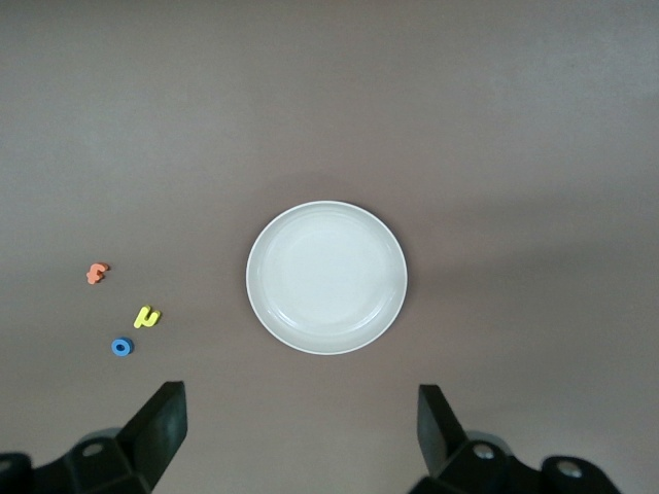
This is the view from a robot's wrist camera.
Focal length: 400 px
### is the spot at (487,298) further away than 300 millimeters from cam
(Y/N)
Y.

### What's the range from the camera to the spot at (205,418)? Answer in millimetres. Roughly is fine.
Approximately 568 millimeters.

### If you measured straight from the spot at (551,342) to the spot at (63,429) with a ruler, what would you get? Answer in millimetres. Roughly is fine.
About 702 millimeters, straight-line.

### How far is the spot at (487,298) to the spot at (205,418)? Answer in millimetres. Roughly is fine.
That's roughly 426 millimeters.

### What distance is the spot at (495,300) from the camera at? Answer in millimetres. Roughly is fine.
The spot at (495,300) sits about 518 millimeters away.

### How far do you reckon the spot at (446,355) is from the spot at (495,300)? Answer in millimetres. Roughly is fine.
approx 99 millimeters

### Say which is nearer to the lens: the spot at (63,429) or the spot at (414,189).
The spot at (414,189), it seems.

